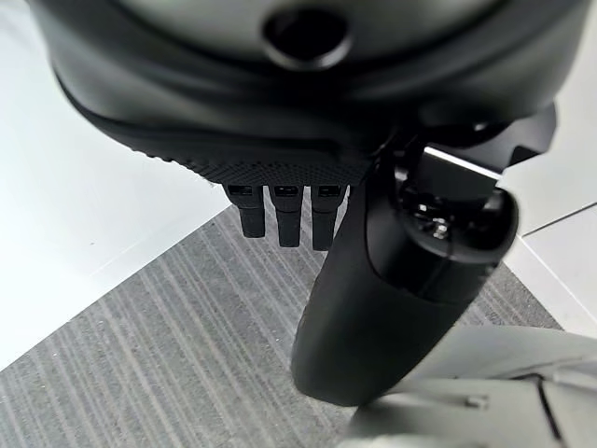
Operator: What's the z-distance of the surface at (x=63, y=405) from the camera in millimetres? Just the number.
Robot: 565
Operator: How much farther from the viewer is the surface at (x=338, y=422) than the surface at (x=259, y=223) in millimetres? Just the number.
Robot: 361
Operator: If you measured from the camera, would the surface at (x=344, y=365) or the surface at (x=171, y=85) be closer?
Robot: surface at (x=171, y=85)
Operator: Guess how far the surface at (x=93, y=78) is from the lens. In millimetres, please. Just the number.
Robot: 48
Operator: Quick one: depth of the surface at (x=523, y=384) in millimetres? Just the number.
Robot: 132
